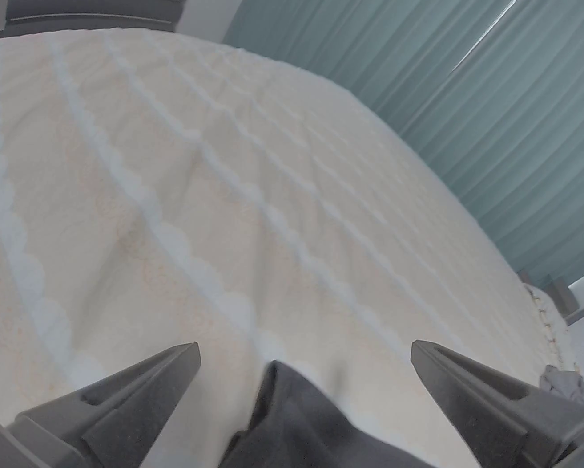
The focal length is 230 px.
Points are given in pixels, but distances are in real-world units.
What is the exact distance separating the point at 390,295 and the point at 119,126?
28.6cm

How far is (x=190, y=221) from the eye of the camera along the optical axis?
14.3cm

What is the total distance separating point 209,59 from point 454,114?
1408 millimetres

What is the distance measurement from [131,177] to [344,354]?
0.614 ft

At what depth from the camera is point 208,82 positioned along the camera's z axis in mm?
284

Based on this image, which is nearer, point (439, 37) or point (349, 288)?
point (349, 288)

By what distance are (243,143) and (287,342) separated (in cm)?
19.4

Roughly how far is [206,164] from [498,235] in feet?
5.84

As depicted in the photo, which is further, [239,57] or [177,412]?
[239,57]

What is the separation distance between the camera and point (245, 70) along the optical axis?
0.40 meters

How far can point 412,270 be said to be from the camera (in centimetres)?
26.1

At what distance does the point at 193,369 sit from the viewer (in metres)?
0.09

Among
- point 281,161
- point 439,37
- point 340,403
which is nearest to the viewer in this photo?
point 340,403

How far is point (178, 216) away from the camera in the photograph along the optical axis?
13.9 cm

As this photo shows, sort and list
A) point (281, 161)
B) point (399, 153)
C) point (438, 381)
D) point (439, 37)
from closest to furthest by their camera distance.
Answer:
1. point (438, 381)
2. point (281, 161)
3. point (399, 153)
4. point (439, 37)

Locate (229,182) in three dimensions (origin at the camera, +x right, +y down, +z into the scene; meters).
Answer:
(-0.051, -0.041, 0.183)

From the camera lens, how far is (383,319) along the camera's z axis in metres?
0.18

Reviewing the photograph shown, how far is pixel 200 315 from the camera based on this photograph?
113 mm

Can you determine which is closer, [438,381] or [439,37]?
[438,381]

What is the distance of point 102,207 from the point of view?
0.370 ft

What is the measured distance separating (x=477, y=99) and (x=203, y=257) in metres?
1.63

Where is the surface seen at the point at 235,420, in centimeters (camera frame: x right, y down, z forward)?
(-2.8, 8.8, 9.0)

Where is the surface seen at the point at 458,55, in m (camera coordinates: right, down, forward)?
(0.962, -1.052, 0.942)
